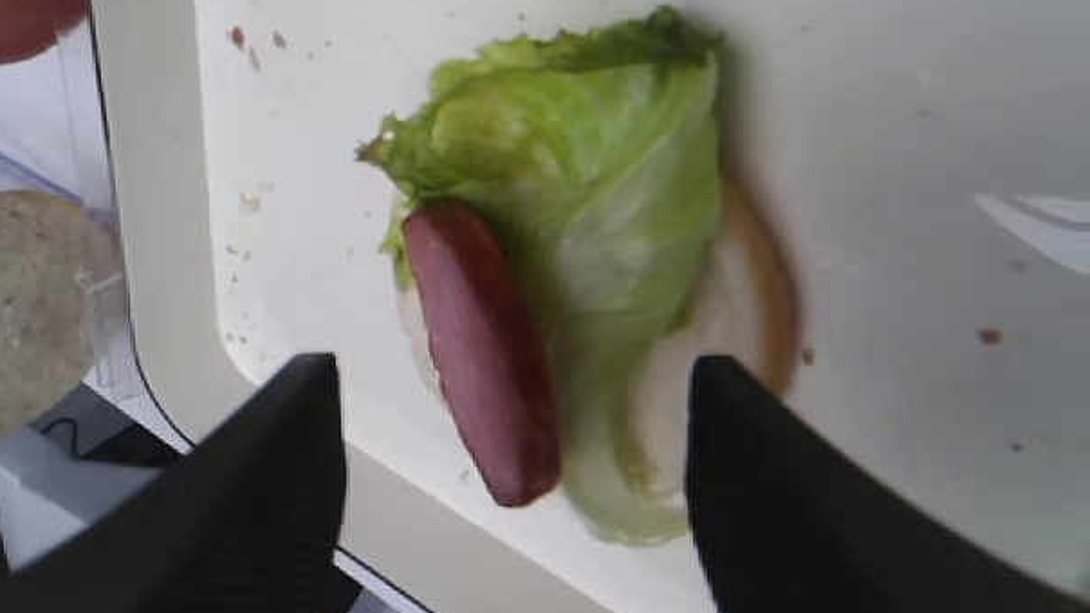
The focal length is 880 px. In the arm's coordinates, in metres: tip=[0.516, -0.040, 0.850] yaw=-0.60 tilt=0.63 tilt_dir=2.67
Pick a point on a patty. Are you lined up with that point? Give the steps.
Patty: pixel (484, 341)
Where the gripper would land if lowered vertically: (656, 289)
Offset right in the image ≈ -0.024 m
Offset up in the image ≈ -0.013 m
Image right, in the arm's axes = (cos(yaw), sin(yaw)) = (cos(-0.60), sin(-0.60)) = (0.825, -0.565)
Image up, in the arm's axes = (-sin(yaw), cos(yaw)) = (0.565, 0.825)
Move = offset right · image right + offset up · image up = -0.024 · (0.825, -0.565) + (-0.013) · (0.565, 0.825) = (-0.027, 0.003) m
Target = tip + move = (0.516, -0.040) + (-0.027, 0.003) = (0.489, -0.037) m
Length of the move = √((-0.027)² + 0.003²) = 0.027 m
Lined up (within 0.02 m)? 0.027 ≥ 0.02, so no
